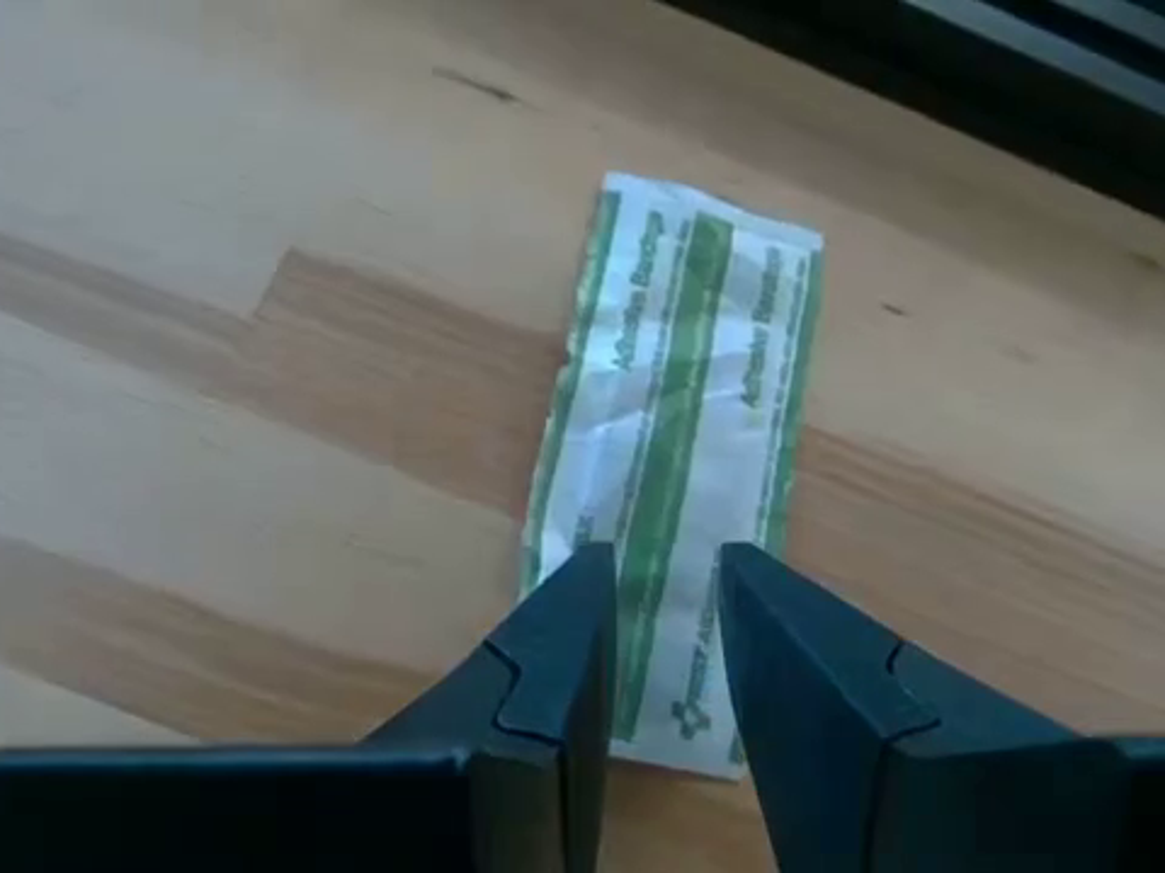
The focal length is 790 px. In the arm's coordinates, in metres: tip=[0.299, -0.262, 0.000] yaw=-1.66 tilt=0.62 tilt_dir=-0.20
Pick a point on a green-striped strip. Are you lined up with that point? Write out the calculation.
Green-striped strip: at (678, 425)
Spot straight below the gripper: (665, 581)
Gap right in the picture ≈ 0.002 m
Gap up in the picture ≈ 0.025 m
Picture right, in the arm's axes = (cos(yaw), sin(yaw)) = (cos(-1.66), sin(-1.66)) = (-0.089, -0.996)
Picture up, in the arm's axes = (-sin(yaw), cos(yaw)) = (0.996, -0.089)
Move = gap right * picture right + gap up * picture up = 0.002 * (-0.089, -0.996) + 0.025 * (0.996, -0.089) = (0.025, -0.004) m
Target = tip + move = (0.299, -0.262) + (0.025, -0.004) = (0.324, -0.266) m
Length of the move = sqrt(0.025^2 + (-0.004)^2) = 0.025 m
Lined up (within 0.02 m)? 0.025 >= 0.02, so no
